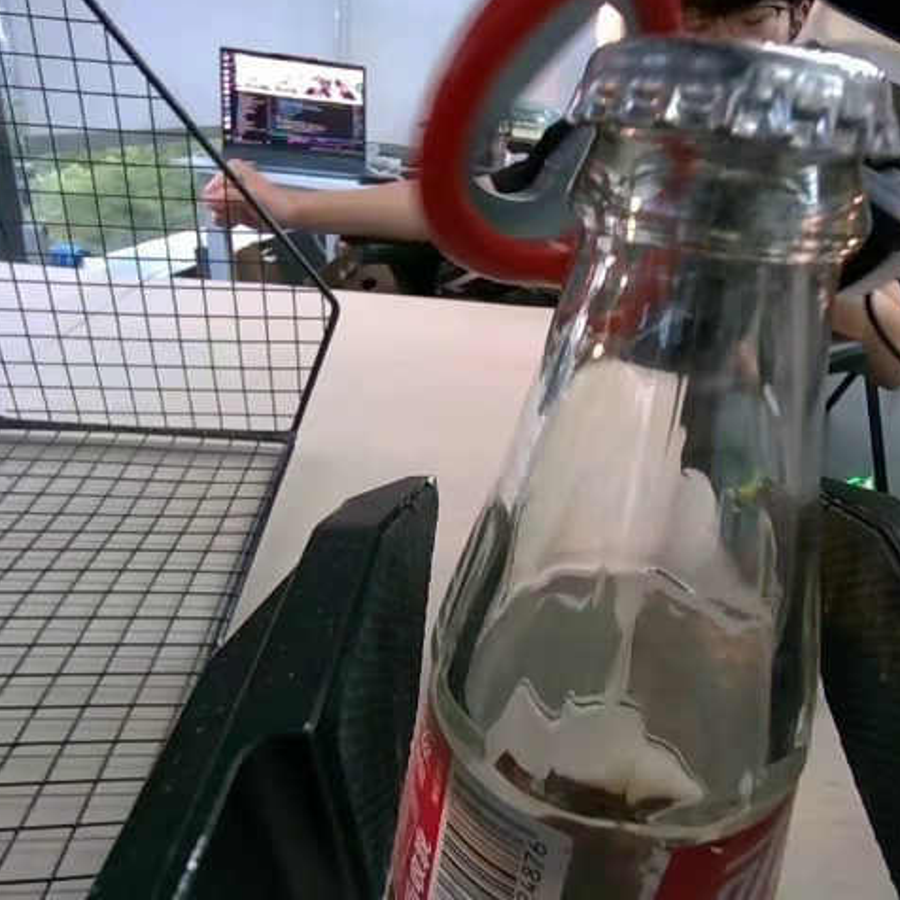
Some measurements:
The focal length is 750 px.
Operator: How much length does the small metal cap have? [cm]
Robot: 3.0
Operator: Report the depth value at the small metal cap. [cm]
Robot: 6.7
